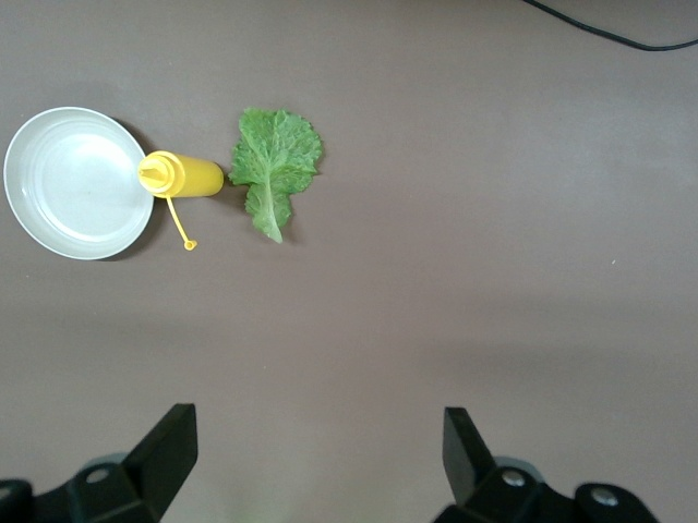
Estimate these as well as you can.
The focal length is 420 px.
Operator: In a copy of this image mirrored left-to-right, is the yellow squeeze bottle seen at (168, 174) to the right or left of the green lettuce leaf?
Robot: right
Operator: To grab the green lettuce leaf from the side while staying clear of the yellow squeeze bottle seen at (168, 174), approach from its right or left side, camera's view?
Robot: right
